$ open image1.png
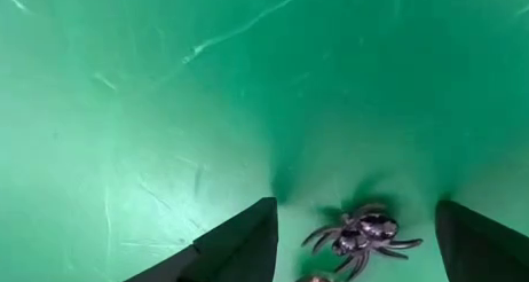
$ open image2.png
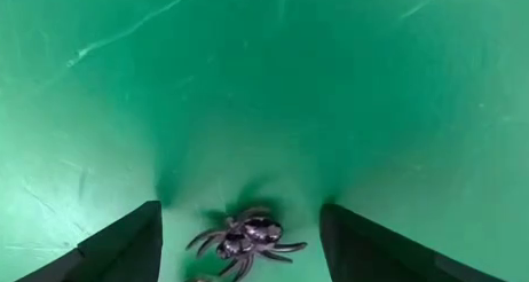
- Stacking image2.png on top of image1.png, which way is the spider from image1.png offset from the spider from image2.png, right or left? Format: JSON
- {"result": "right"}
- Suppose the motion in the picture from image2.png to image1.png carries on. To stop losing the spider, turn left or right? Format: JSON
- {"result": "right"}
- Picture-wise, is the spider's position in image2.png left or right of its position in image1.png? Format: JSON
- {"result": "left"}
